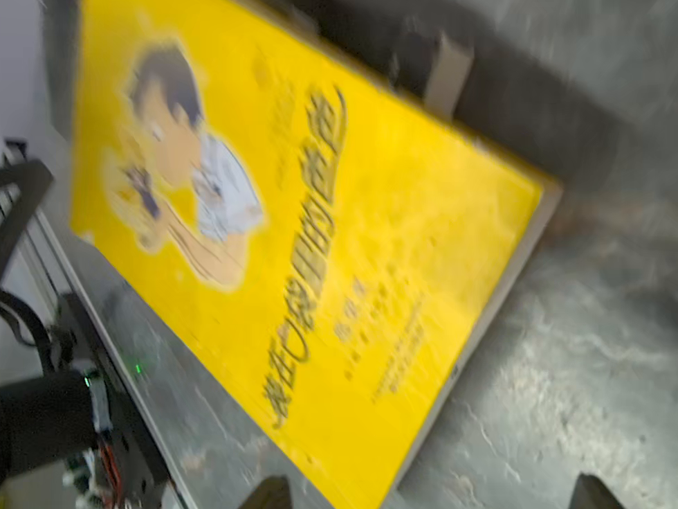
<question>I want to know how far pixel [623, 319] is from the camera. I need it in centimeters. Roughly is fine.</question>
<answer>12 cm</answer>
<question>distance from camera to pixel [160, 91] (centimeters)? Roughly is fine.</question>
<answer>20 cm</answer>
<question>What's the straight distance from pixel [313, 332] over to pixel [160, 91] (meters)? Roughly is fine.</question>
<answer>0.11 m</answer>
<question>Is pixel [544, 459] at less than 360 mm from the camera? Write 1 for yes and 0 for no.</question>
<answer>1</answer>
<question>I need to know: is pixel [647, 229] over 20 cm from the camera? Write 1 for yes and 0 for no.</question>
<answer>0</answer>
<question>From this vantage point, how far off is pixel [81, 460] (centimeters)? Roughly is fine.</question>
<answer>44 cm</answer>
